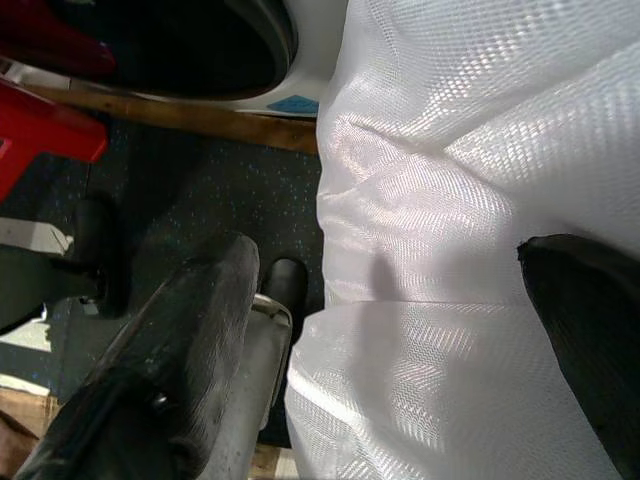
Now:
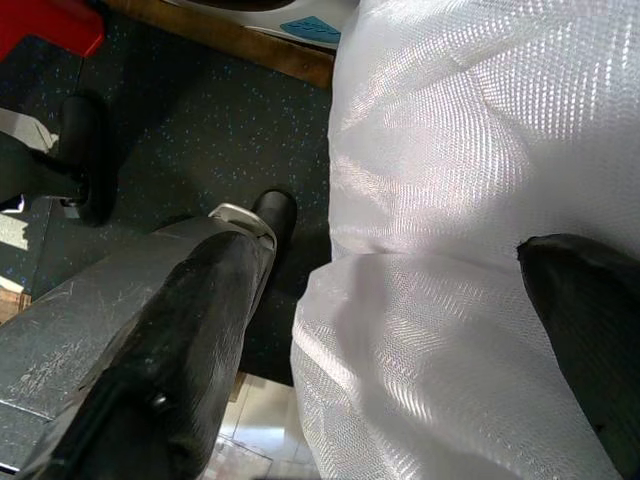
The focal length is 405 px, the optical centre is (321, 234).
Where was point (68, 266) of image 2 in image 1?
[91, 362]
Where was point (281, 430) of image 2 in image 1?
out of view
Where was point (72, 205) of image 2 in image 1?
[91, 302]
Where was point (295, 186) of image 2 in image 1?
[302, 250]
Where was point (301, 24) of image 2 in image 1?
[286, 102]
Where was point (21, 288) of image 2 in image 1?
[47, 391]
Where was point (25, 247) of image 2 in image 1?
[49, 349]
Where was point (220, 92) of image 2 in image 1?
[219, 174]
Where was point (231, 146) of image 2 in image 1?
[236, 222]
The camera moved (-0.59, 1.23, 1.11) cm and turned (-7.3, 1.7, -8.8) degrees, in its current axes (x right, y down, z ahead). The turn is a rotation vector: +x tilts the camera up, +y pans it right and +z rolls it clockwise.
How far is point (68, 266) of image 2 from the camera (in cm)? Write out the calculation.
Same point in image 1: (91, 362)
Lens distortion: small
With the camera's turn undone = (91, 362) rotated by (7.3, -1.7, 8.8) degrees = (68, 272)
Disparity in y = 272 − 266 = 6 px, too small to triangulate
Depth ≈ 64.8 cm
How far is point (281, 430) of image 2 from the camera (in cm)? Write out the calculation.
Same point in image 1: out of view, so can't triangulate
Depth ≈ 76.0 cm
